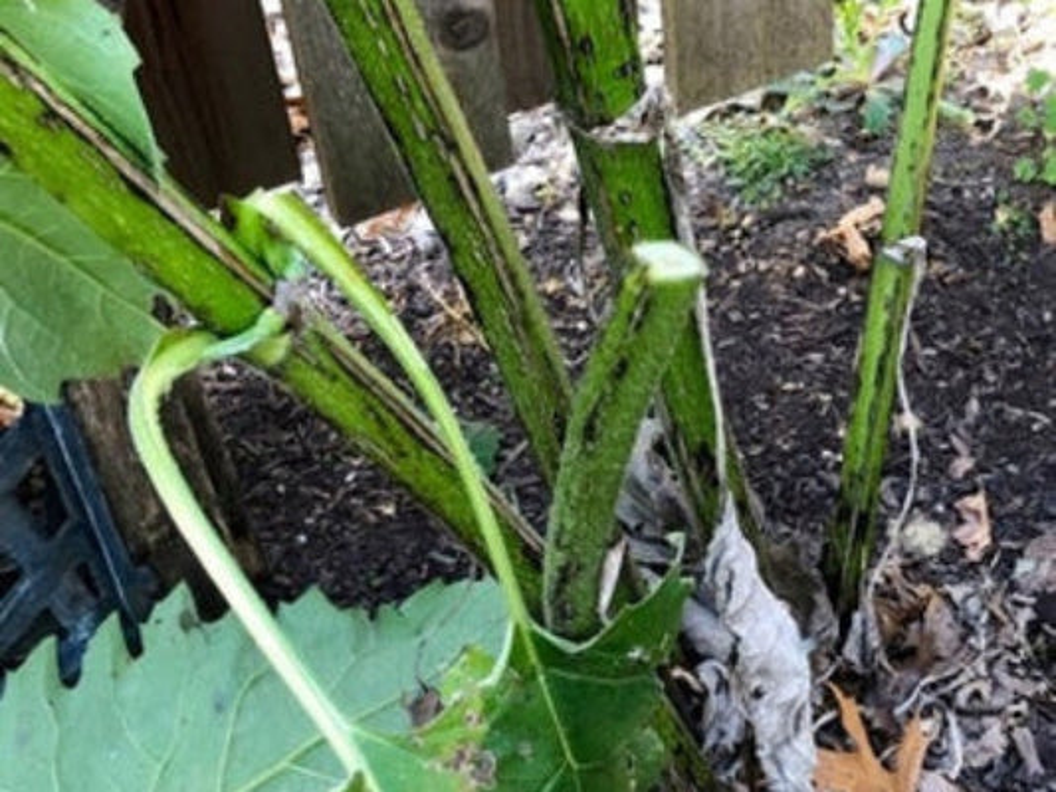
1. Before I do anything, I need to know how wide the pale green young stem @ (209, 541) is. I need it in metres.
0.010 m
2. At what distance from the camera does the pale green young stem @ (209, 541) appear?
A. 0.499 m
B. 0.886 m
B.
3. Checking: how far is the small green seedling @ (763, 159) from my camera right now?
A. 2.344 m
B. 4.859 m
A.
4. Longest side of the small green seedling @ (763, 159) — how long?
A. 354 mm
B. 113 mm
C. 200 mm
B.
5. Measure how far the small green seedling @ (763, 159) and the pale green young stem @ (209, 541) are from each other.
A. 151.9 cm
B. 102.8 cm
A.
